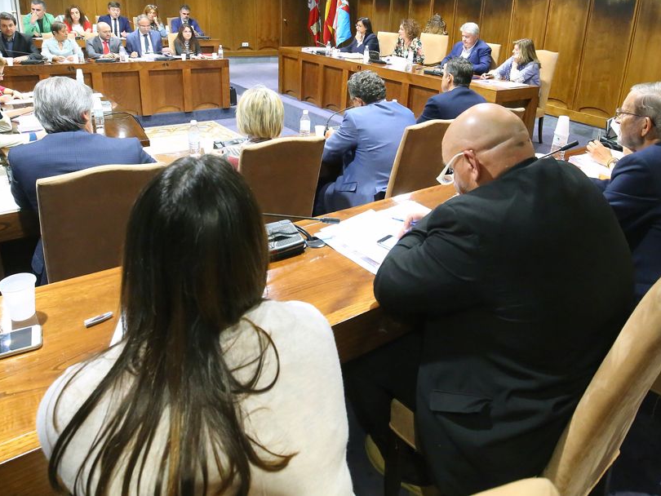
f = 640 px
The camera sees the bald man at (494, 310) at a depth of 4 ft.
